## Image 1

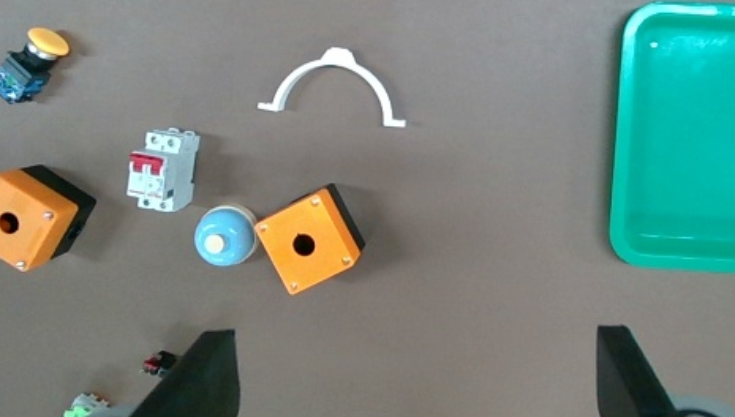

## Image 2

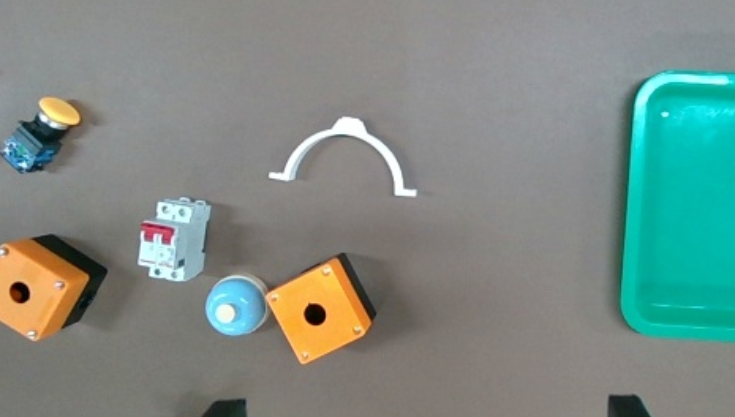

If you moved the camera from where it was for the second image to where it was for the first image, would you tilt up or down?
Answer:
Down
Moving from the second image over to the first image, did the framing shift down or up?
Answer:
Down
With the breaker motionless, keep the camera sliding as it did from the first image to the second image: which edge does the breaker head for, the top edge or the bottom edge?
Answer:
The bottom edge
